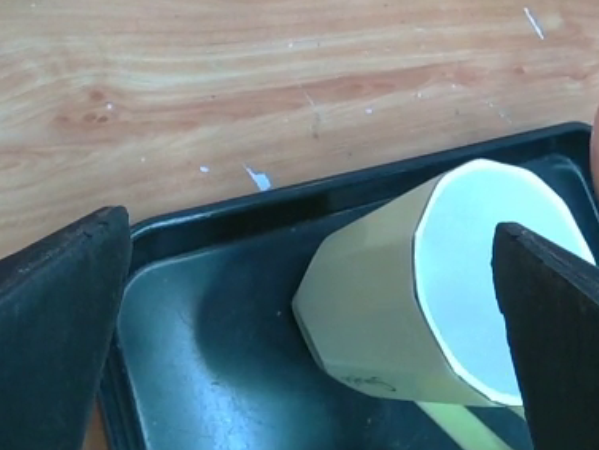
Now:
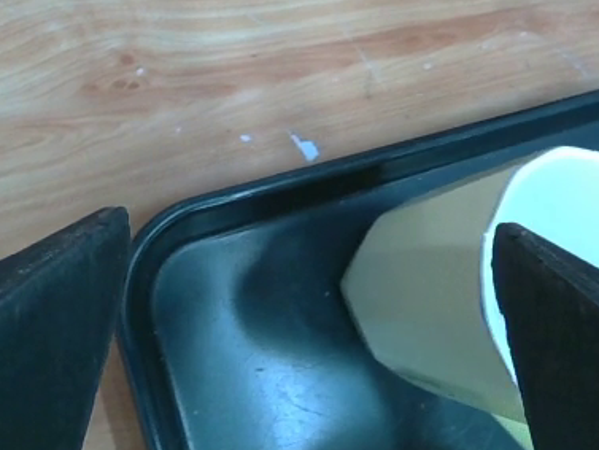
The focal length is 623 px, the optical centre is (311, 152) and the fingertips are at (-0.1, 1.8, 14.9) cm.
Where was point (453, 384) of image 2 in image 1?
[393, 373]
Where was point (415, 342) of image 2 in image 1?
[361, 343]
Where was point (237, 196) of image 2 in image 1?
[198, 216]
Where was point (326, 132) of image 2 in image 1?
[277, 166]
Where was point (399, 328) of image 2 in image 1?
[345, 329]
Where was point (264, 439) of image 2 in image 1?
out of view
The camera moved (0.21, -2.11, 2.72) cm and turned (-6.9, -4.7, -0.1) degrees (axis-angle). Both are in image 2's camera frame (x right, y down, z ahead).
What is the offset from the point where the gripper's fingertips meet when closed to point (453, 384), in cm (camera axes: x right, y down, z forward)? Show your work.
Same point in image 1: (393, 373)
Lens distortion: small
With the camera's turn undone = (393, 373) rotated by (6.9, 4.7, 0.1) degrees = (442, 294)
Parallax in y = 294 − 384 = -90 px
Pixels from centre = 294 − 152 = 142 px
Depth = (focal length × move down − pixels from centre × move ahead) ÷ parallax = (623 × (-2.11) − 142 × 2.72) ÷ (-90) = (-1314.53 − 386.24) ÷ (-90) = -1700.77 ÷ (-90) = 18.9 cm
Right of the camera = (x − centre x) × depth ÷ focal length = (453 − 311) × 18.9 ÷ 623 = 4.3 cm
Down from the camera = (y − centre y) × depth ÷ focal length = (384 − 152) × 18.9 ÷ 623 = 7.0 cm
Offset = (right, down, depth) − fingertips = (4.3, 7.0, 18.9) − (-0.1, 1.8, 14.9) = (4.4, 5.2, 4.0) cm
Is that point where the fingertips would close? no
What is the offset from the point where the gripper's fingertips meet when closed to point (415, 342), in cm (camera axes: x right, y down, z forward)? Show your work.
Same point in image 1: (361, 343)
Lens distortion: small
With the camera's turn undone = (361, 343) rotated by (6.9, 4.7, 0.1) degrees = (410, 265)
Parallax in y = 265 − 342 = -77 px
Pixels from centre = 265 − 152 = 113 px
Depth = (focal length × move down − pixels from centre × move ahead) ÷ parallax = (623 × (-2.11) − 113 × 2.72) ÷ (-77) = (-1314.53 − 307.36) ÷ (-77) = -1621.89 ÷ (-77) = 21.1 cm
Right of the camera = (x − centre x) × depth ÷ focal length = (415 − 311) × 21.1 ÷ 623 = 3.5 cm
Down from the camera = (y − centre y) × depth ÷ focal length = (342 − 152) × 21.1 ÷ 623 = 6.4 cm
Offset = (right, down, depth) − fingertips = (3.5, 6.4, 21.1) − (-0.1, 1.8, 14.9) = (3.6, 4.6, 6.2) cm
Is that point where the fingertips would close? no
